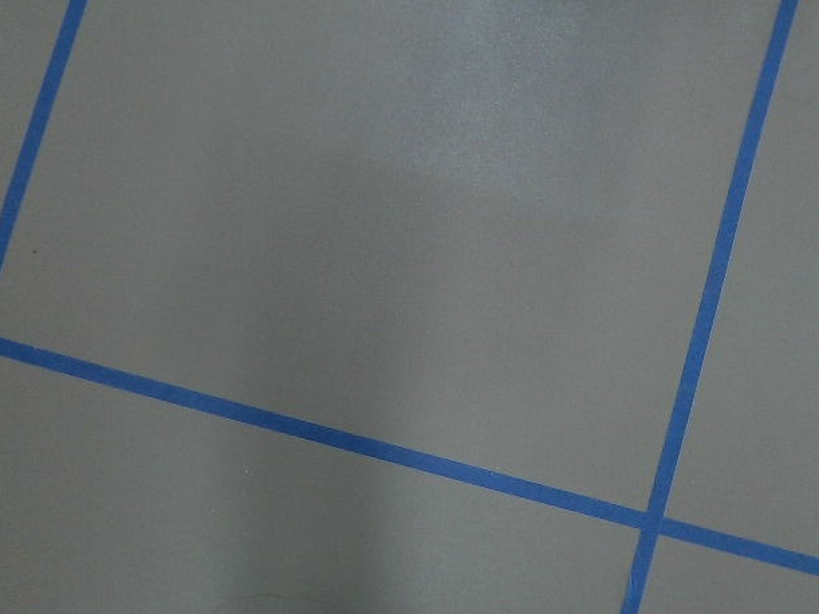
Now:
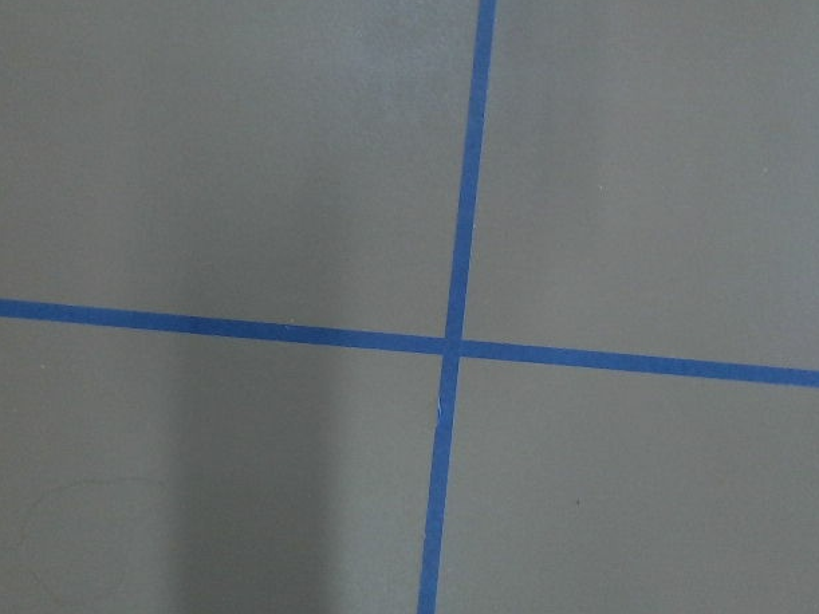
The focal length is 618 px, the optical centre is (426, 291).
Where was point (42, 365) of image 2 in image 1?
[226, 451]
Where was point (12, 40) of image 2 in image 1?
[246, 122]
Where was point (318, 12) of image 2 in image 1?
[552, 140]
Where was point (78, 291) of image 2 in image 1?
[273, 383]
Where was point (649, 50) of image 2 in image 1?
out of view
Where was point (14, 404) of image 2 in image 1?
[193, 485]
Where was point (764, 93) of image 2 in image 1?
out of view
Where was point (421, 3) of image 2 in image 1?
[656, 146]
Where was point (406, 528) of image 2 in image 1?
out of view
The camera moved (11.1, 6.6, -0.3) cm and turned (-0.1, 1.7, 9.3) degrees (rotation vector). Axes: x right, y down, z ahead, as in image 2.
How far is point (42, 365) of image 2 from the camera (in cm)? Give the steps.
Same point in image 1: (226, 451)
Lens distortion: small
Without the rotation = (226, 451) rotated by (0.1, -1.7, -9.3) degrees = (235, 483)
Parallax in x = 235 - 42 = 193 px
Pixels from centre = 235 - 426 = -191 px
Depth = (focal length · move right - pixels from centre · move ahead) / parallax = (618 · 11.1 - (-191) · (-0.3)) / 193 = (6859.8 - 57.3) / 193 = 6802.5 / 193 = 35.2 cm
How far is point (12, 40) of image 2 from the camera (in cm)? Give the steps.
Same point in image 1: (246, 122)
Lens distortion: small
Without the rotation = (246, 122) rotated by (0.1, -1.7, -9.3) degrees = (201, 152)
Parallax in x = 201 - 12 = 189 px
Pixels from centre = 201 - 426 = -225 px
Depth = (focal length · move right - pixels from centre · move ahead) / parallax = (618 · 11.1 - (-225) · (-0.3)) / 189 = (6859.8 - 67.5) / 189 = 6792.3 / 189 = 35.9 cm
